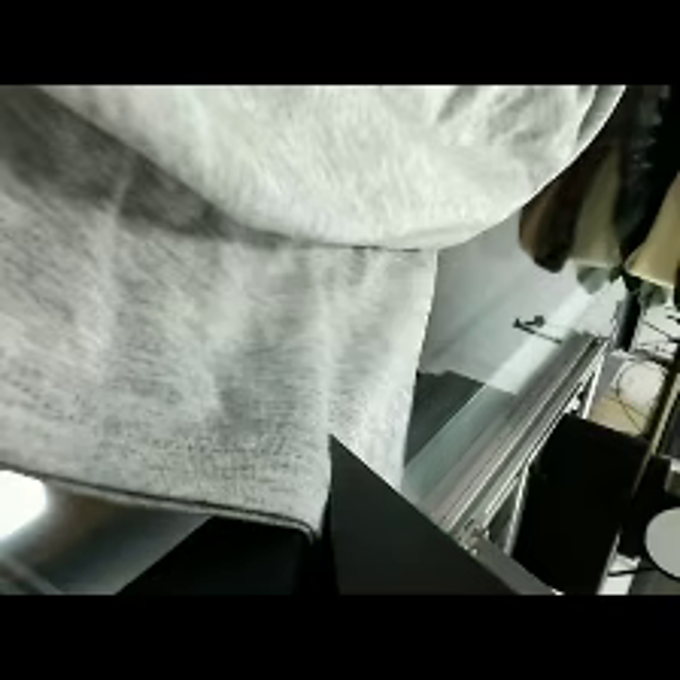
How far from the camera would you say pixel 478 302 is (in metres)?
0.359

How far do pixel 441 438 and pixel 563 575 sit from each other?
0.847ft

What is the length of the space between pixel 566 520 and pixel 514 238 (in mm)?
272

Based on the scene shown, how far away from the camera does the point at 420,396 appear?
33.7cm

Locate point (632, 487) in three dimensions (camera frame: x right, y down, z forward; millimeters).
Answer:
(227, 98, 524)

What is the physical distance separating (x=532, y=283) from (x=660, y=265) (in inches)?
11.85

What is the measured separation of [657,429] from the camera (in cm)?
255.6

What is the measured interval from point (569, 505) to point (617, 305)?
0.313 metres

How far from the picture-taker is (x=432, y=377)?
0.343 meters

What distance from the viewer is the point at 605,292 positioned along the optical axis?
2.237 feet

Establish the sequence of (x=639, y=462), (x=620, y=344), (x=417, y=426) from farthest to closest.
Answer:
(x=620, y=344) > (x=639, y=462) > (x=417, y=426)

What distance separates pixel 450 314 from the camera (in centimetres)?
33.0

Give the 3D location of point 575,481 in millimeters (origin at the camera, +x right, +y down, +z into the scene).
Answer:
(192, 97, 542)

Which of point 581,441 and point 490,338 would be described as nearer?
point 490,338

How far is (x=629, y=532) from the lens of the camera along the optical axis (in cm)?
52.9

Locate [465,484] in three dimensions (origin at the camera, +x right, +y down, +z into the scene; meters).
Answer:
(0.095, 0.084, 0.463)

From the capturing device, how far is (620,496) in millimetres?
525

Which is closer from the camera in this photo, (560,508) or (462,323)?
(462,323)

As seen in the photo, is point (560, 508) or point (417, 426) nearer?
point (417, 426)

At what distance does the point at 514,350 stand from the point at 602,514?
0.165m

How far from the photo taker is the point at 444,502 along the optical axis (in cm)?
43.4

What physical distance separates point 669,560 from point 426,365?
30.2 centimetres

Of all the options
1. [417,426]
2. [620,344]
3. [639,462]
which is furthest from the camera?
[620,344]
